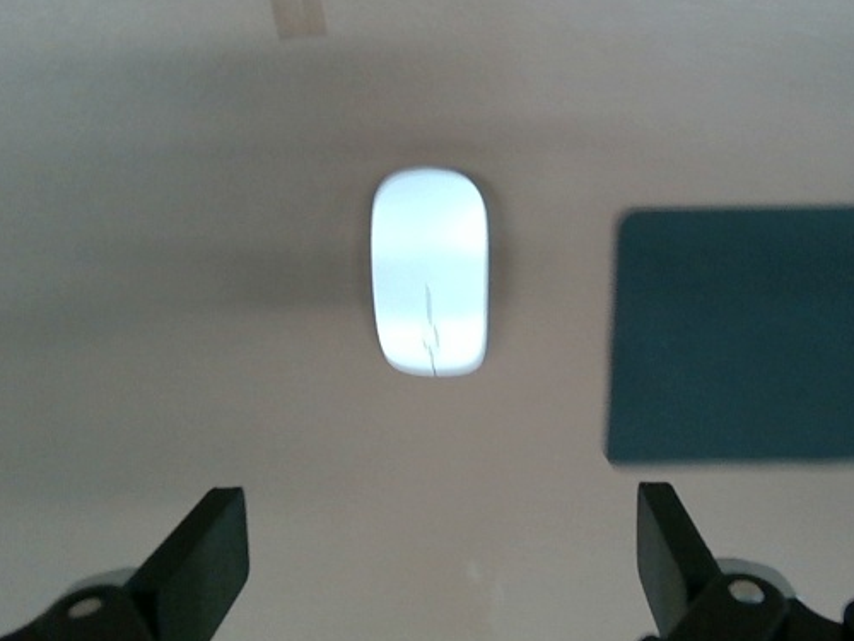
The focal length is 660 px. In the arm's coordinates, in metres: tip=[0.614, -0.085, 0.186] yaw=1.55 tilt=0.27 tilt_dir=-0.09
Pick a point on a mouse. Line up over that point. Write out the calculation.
Mouse: at (432, 272)
Where the gripper would land: (472, 240)
Error right in the picture ~ -0.022 m
Error up in the picture ~ -0.016 m
Picture right, in the arm's axes = (cos(yaw), sin(yaw)) = (cos(1.55), sin(1.55)) = (0.021, 1.000)
Picture up, in the arm's axes = (-sin(yaw), cos(yaw)) = (-1.000, 0.021)
Move = error right * picture right + error up * picture up = -0.022 * (0.021, 1.000) + (-0.016) * (-1.000, 0.021) = (0.016, -0.022) m
Goal = tip + move = (0.614, -0.085) + (0.016, -0.022) = (0.630, -0.107) m
Distance to move = sqrt(0.016**2 + (-0.022)**2) = 0.027 m
Lined up before the move (within 0.02 m)? 0.027 >= 0.02, so no
